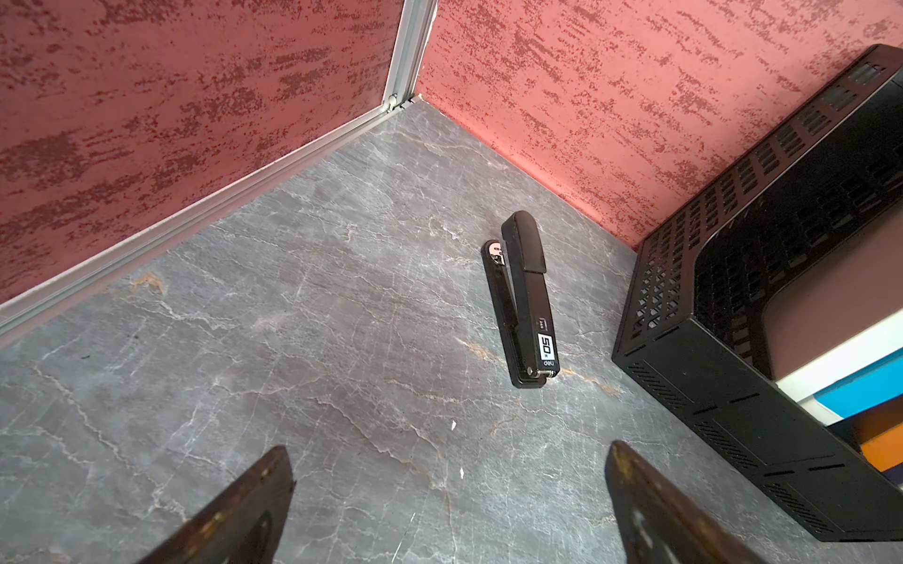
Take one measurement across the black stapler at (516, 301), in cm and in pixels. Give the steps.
True size: about 5.4 cm
Edge pixels: (493, 307), (548, 294)
Apparent size = sqrt((548 - 493)^2 + (307 - 294)^2) = 57 px
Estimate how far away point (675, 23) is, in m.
0.35
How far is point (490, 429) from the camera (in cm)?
24.2
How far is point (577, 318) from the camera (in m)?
0.35
